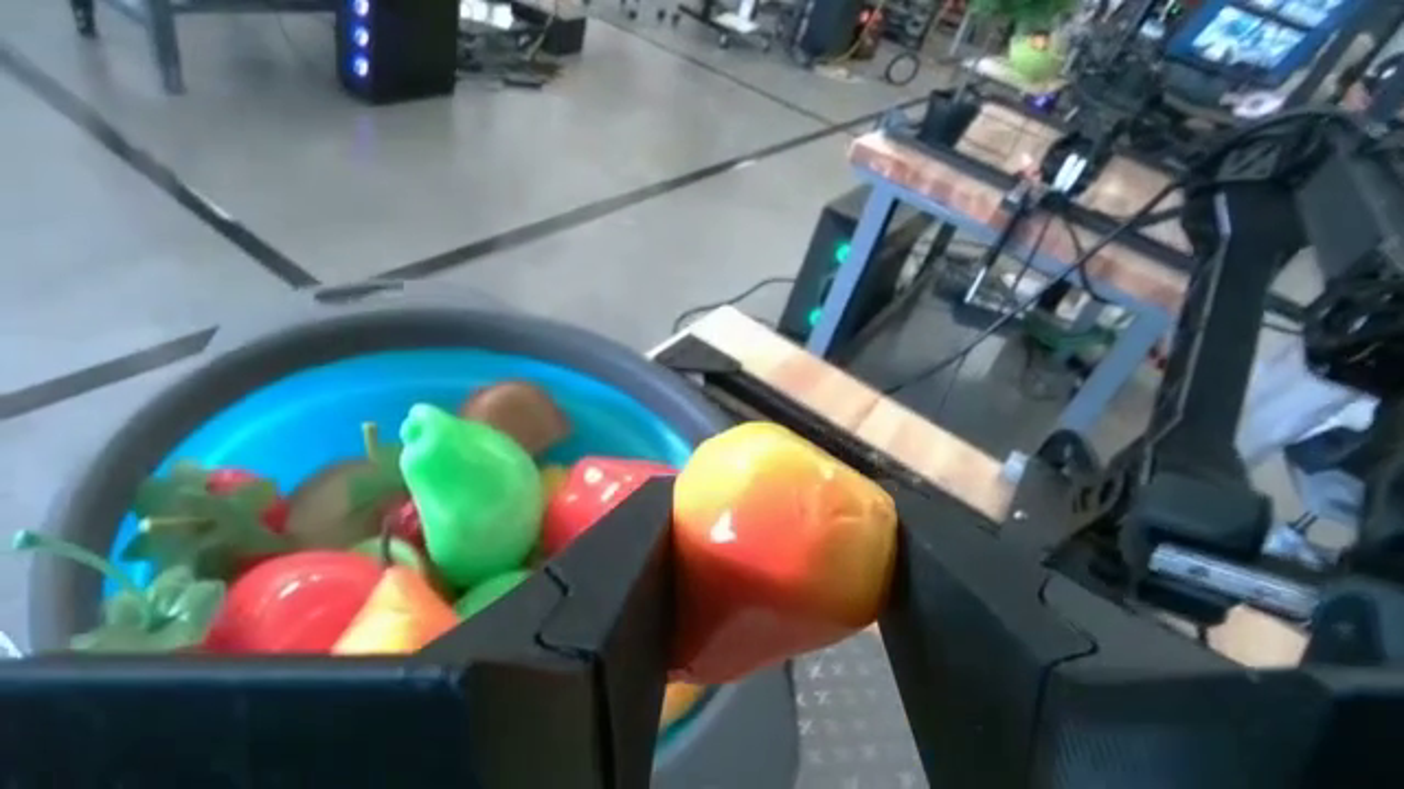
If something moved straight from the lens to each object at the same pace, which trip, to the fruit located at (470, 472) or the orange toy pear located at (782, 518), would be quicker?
The orange toy pear.
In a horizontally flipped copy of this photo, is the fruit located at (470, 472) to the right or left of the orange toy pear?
Right.
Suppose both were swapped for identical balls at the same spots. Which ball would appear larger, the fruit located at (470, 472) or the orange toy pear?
The orange toy pear.
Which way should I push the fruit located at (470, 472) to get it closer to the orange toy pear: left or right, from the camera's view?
Right.
